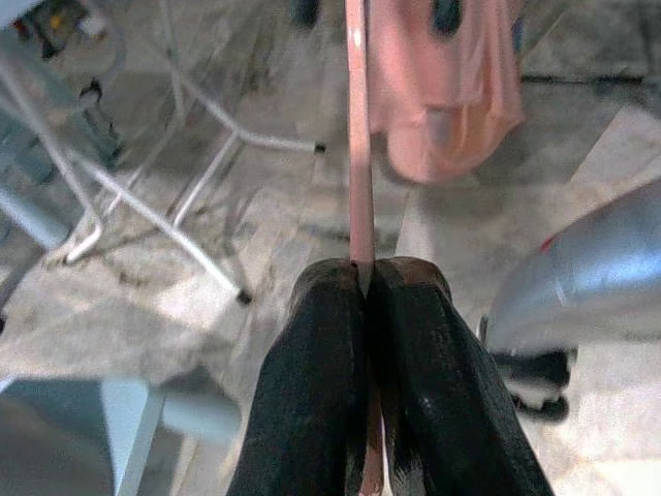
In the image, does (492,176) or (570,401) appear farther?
(492,176)

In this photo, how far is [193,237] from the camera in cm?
115.7

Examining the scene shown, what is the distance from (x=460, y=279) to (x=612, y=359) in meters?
0.316

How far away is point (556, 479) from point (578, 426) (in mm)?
101

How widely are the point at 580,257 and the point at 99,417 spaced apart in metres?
0.670

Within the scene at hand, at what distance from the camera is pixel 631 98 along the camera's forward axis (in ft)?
3.640

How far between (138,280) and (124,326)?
13.0 cm

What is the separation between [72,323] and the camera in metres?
1.081

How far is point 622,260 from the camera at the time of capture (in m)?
0.263

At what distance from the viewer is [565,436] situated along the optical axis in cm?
72.6

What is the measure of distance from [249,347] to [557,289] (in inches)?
29.00

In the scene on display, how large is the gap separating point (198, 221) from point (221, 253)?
0.149 metres

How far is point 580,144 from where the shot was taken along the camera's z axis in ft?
3.469

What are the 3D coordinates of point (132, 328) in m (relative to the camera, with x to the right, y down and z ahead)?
(-0.499, 0.203, 1.035)

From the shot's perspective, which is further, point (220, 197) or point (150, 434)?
point (220, 197)

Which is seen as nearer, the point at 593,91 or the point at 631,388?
the point at 631,388

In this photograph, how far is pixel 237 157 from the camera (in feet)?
4.272

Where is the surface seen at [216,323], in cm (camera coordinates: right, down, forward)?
(-27.6, 18.3, 99.0)

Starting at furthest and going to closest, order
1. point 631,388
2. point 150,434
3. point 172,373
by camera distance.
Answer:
1. point 172,373
2. point 631,388
3. point 150,434

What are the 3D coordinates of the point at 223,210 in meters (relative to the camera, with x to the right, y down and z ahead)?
(-0.311, -0.105, 1.190)

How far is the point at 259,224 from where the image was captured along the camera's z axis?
112.9cm

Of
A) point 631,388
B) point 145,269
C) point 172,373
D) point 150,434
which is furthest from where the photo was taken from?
point 145,269

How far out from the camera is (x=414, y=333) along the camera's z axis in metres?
0.063
